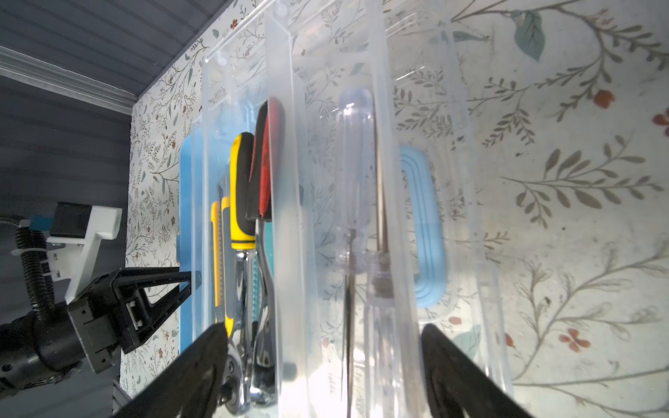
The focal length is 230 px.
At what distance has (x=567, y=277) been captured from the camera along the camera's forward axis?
0.470 ft

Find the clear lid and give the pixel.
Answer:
(470, 144)

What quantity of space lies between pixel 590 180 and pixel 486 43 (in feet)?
0.368

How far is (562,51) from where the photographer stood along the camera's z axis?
151 mm

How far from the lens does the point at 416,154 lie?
199 millimetres

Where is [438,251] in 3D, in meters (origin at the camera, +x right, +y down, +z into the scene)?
(0.091, 0.035, 0.183)

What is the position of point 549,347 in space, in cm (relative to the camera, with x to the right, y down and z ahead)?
(14.2, 8.4, 14.6)

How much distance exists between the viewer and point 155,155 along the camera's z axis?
1.798ft

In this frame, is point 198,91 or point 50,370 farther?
point 198,91

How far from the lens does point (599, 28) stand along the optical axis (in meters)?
0.142

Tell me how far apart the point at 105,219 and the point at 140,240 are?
1.373ft

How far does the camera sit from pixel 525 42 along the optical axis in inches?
6.38

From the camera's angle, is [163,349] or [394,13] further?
[163,349]

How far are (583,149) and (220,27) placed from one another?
1.636 feet

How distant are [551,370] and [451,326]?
5.5 cm

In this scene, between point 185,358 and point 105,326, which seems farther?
point 105,326

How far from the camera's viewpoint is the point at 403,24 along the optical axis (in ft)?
0.705

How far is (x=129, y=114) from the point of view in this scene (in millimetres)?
723
